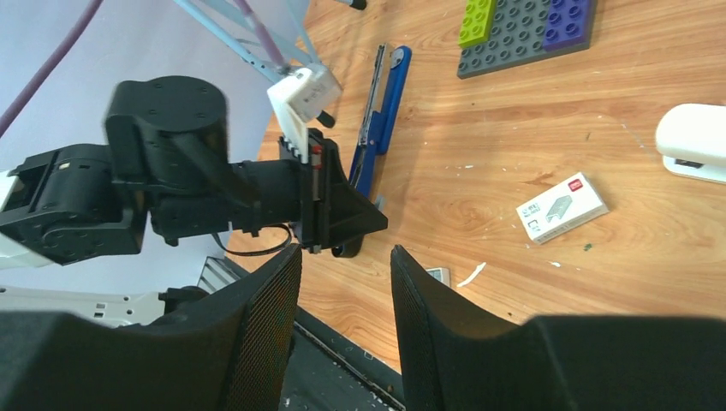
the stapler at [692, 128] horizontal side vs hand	Right.
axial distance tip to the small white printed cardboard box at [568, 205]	9.0 centimeters.
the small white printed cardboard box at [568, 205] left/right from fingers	15.7 centimeters right.
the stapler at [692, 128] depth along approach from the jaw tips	7.8 centimeters.
